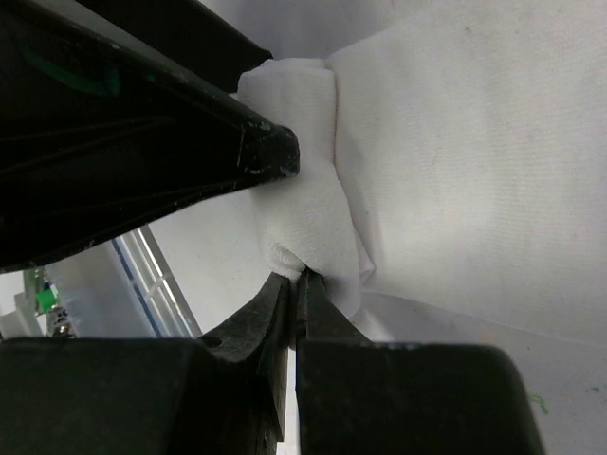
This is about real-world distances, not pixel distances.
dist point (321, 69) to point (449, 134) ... 0.05 meters
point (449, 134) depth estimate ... 0.11 meters
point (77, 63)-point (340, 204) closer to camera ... Point (77, 63)
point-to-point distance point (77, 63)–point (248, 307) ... 0.07 meters
